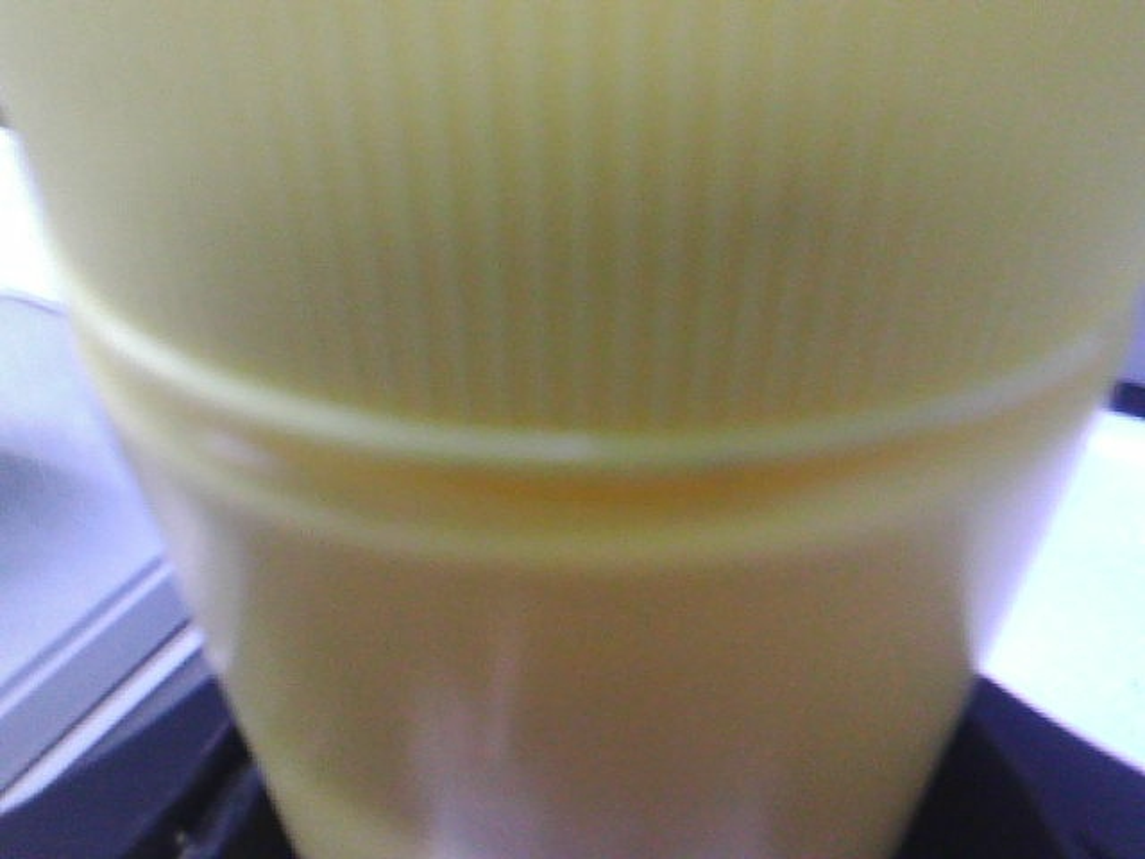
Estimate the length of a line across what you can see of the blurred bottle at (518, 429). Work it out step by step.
Physical span ≈ 16.6 cm
Opposite edges: (117, 429), (1081, 429)
Span in pixels = 1081 - 117 = 964 px
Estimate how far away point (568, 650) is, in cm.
8.0
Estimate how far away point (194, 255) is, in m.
0.13
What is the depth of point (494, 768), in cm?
9.0
